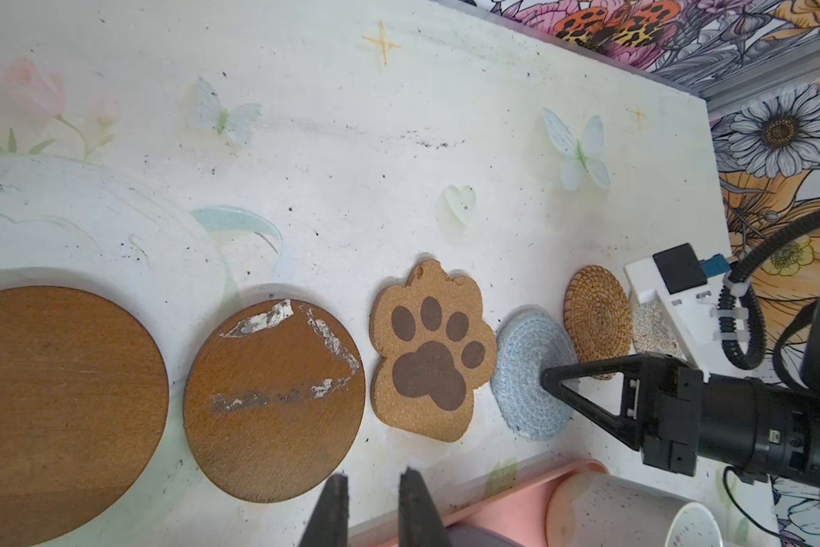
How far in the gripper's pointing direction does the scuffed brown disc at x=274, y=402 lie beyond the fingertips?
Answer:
~11.8 cm
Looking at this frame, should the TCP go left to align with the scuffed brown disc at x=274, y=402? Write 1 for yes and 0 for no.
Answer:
1
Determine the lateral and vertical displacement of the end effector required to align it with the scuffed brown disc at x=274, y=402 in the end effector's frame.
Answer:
left by 6.2 cm, then down by 8.5 cm
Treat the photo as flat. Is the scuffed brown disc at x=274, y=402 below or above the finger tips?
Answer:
above
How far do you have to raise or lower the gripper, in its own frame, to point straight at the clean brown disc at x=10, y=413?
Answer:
down by 5.0 cm
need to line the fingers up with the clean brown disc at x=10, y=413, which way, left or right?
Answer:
left
